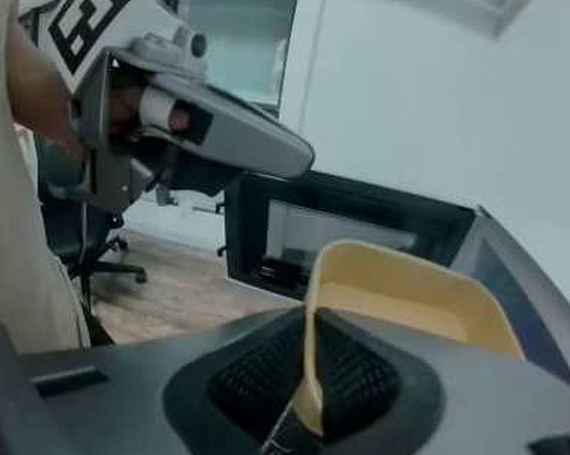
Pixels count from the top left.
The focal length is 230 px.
What depth does the camera see the container near column 415, row 299 at in millimetres? No need to be exact. approx. 162 millimeters
Depth reading at point column 275, row 107 in millimetres? No need to be exact. approx. 1249 millimeters
Of point column 343, row 259 and point column 163, row 216, which is a longer way from the camera? point column 163, row 216
Depth-wise, which is further back, point column 220, row 17 or point column 242, row 240? point column 220, row 17
how far away is point column 475, row 169 from the camera in this shot
(in millimetres) No need to be exact. approx. 955 millimeters
Distance, the container near column 415, row 299 to point column 242, row 240 in millimetres? No need to be exact. approx. 271 millimeters
Quick one: depth of point column 285, row 116 in millimetres? No need to be exact. approx. 1041 millimeters
